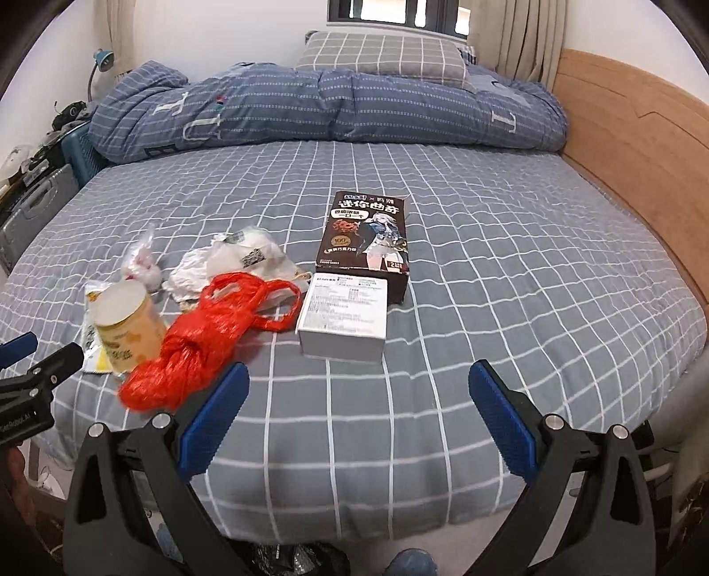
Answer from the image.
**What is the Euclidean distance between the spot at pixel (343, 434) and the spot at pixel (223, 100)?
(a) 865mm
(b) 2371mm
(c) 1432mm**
a

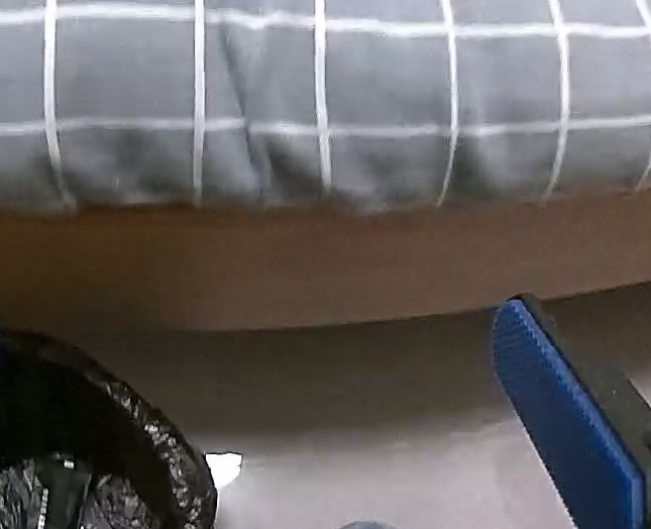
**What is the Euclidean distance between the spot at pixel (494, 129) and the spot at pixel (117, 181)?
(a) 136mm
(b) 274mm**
a

